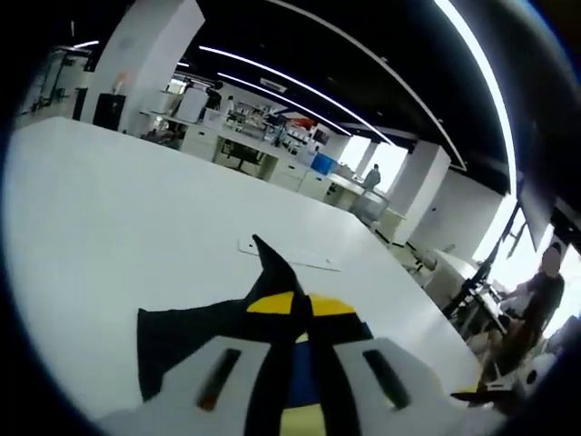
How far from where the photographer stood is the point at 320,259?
0.537 meters

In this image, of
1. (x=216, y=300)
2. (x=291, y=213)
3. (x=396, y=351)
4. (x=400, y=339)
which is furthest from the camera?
(x=291, y=213)

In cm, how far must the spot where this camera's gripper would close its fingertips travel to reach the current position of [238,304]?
19.9

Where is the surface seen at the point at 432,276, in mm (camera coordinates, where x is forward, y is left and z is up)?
(1962, -1739, -802)

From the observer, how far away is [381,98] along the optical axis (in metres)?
3.220

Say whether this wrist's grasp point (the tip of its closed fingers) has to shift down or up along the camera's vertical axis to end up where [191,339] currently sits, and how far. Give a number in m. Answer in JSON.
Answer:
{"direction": "down", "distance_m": 0.113}

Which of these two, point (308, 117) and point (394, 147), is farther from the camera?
point (308, 117)

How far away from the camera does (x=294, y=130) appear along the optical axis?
5.468m

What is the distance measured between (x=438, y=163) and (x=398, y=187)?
1.186 metres

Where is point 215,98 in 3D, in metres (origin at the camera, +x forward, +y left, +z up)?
(3.217, 1.751, 2.442)

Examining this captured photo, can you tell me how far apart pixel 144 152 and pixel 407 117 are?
454.2 centimetres

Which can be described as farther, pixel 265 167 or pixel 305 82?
pixel 305 82

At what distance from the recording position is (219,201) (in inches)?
22.35

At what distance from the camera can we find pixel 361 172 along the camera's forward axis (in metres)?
5.675

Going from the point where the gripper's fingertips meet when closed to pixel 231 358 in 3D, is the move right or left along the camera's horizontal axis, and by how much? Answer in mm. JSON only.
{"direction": "left", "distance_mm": 23}

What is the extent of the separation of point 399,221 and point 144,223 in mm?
3755

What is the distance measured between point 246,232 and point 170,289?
0.271 meters

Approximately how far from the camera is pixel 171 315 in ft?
0.643

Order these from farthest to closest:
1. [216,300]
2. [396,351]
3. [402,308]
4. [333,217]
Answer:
1. [333,217]
2. [402,308]
3. [216,300]
4. [396,351]

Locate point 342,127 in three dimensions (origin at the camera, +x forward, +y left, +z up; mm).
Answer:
(5646, -1413, 2819)

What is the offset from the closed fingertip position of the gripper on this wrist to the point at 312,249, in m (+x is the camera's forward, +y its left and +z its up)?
(0.447, -0.044, -0.053)

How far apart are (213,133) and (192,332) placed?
7.118 ft

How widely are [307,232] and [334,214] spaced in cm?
40.4

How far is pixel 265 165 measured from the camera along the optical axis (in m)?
2.639

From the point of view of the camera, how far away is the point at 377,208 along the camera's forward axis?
2.644 meters

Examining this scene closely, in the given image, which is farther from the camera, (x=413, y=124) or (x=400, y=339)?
(x=413, y=124)

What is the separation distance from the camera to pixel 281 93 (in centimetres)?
514.4
